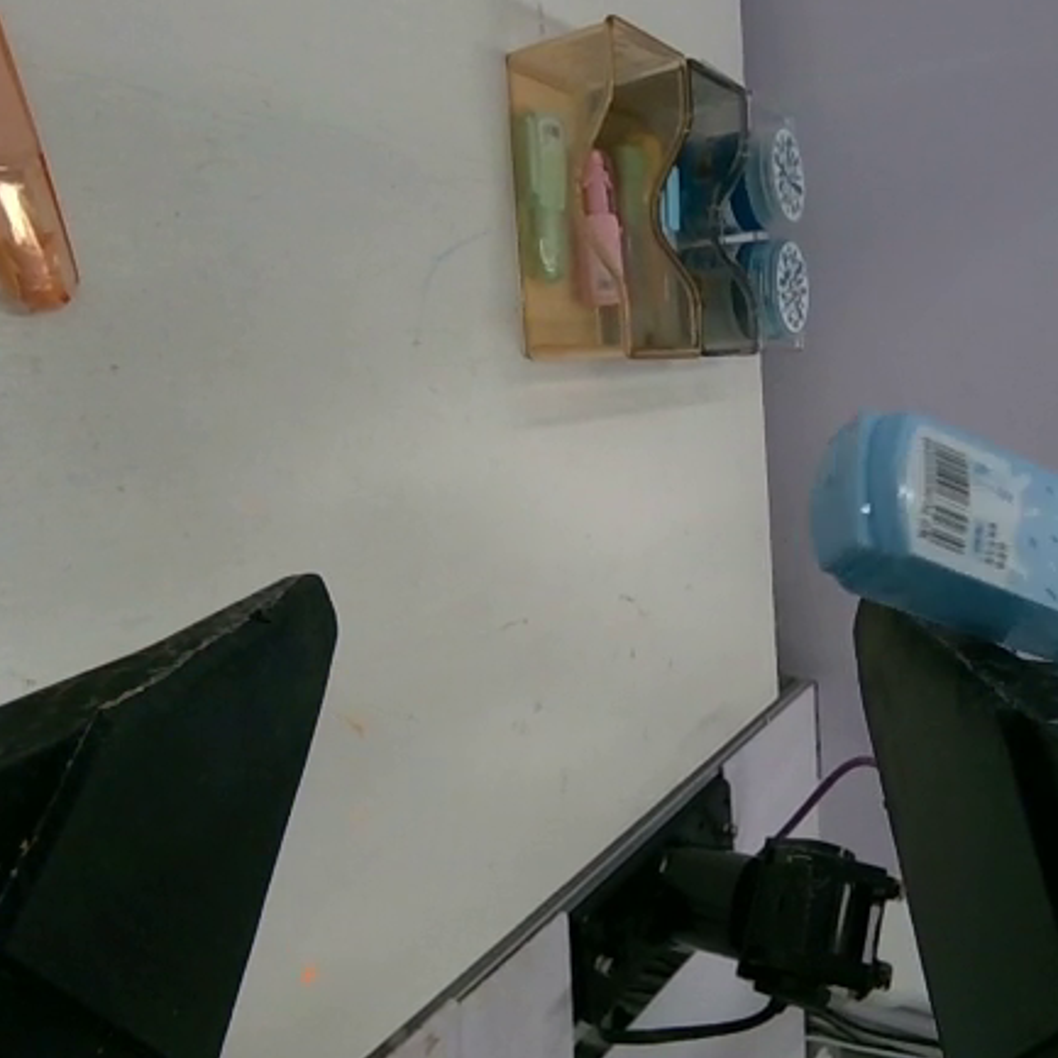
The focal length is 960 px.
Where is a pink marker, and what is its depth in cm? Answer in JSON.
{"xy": [602, 262], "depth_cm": 52.3}
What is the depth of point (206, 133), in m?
0.333
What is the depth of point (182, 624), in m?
0.328
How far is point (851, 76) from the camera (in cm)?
75.5
